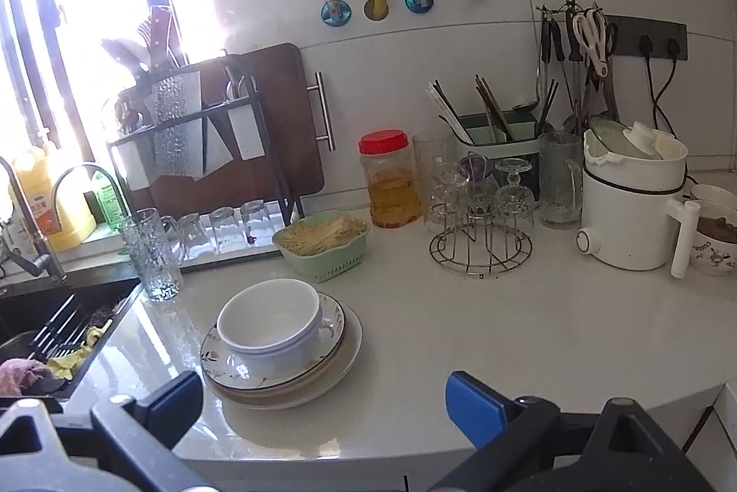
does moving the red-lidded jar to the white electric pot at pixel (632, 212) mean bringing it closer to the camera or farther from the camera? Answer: closer
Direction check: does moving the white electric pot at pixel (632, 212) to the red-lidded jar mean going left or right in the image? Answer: left
